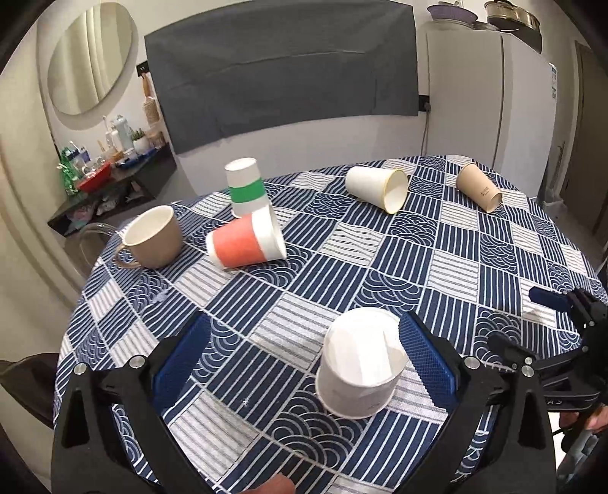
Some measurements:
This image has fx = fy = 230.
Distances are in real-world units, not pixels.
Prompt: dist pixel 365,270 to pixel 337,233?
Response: About 8.0 cm, straight-line.

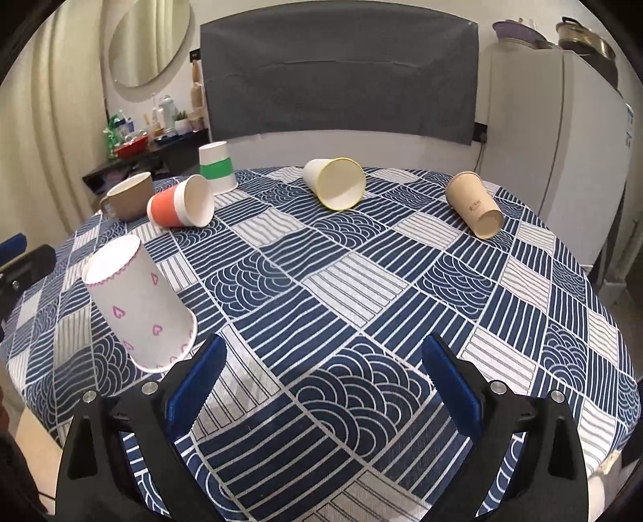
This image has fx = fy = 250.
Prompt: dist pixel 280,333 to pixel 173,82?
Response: About 125.0 cm, straight-line.

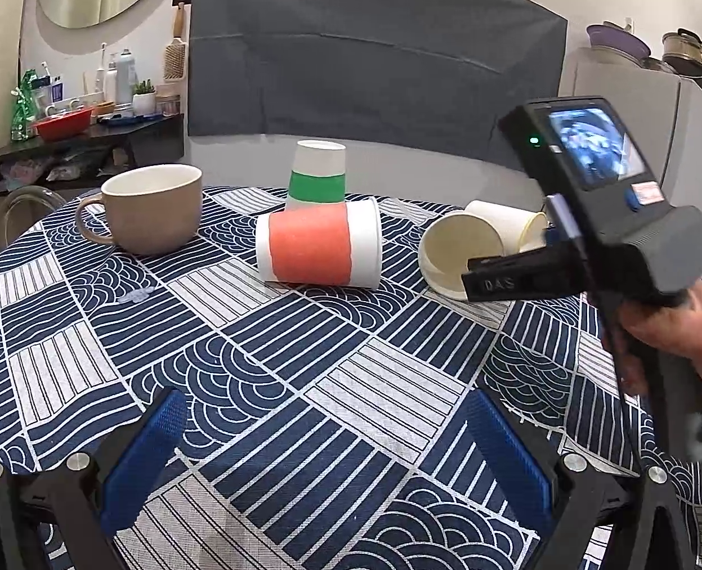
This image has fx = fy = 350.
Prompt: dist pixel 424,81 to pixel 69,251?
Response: About 95.6 cm, straight-line.

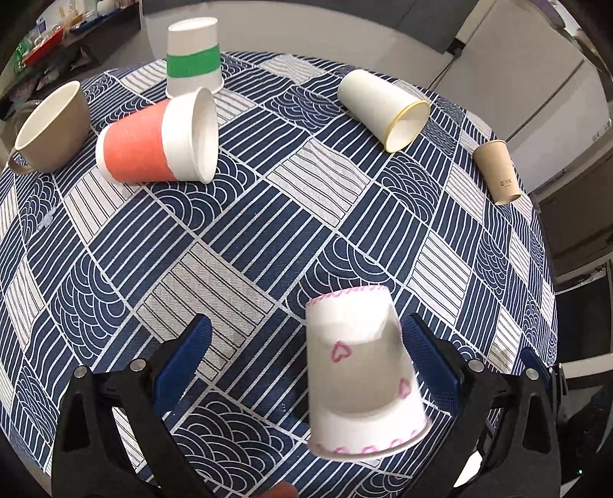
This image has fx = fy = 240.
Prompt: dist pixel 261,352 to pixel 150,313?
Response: About 8.2 cm, straight-line.

